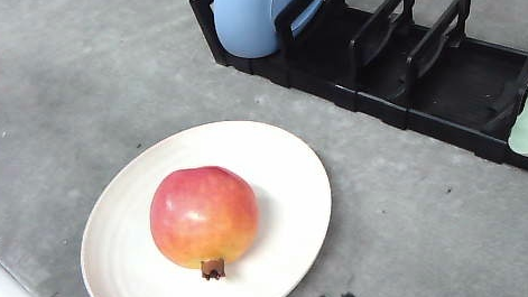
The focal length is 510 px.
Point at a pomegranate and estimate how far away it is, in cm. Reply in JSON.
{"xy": [204, 216], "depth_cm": 34.2}
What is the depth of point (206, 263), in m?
0.352
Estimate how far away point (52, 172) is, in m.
0.494
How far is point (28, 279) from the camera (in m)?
0.424
